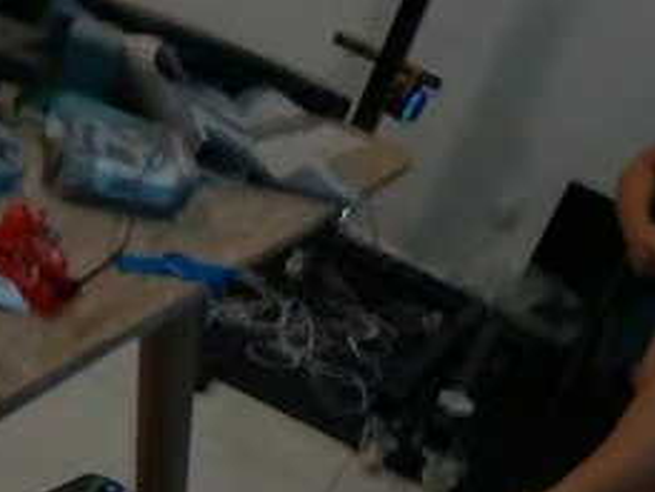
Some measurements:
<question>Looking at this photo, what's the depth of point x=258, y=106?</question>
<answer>The range from the camera to point x=258, y=106 is 74.4 cm.</answer>
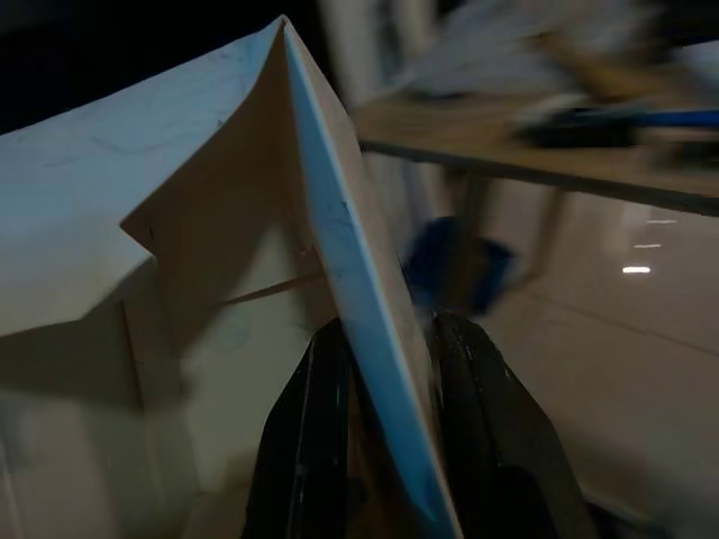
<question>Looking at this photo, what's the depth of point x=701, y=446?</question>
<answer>The range from the camera to point x=701, y=446 is 86.9 cm.</answer>
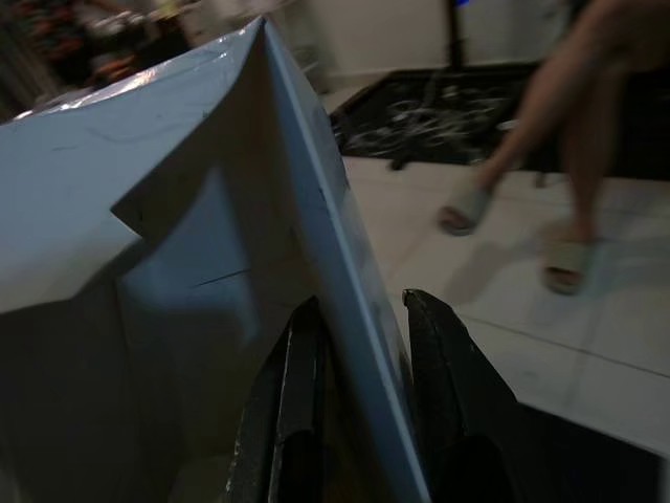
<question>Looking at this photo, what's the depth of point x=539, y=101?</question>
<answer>The range from the camera to point x=539, y=101 is 91.6 cm.</answer>
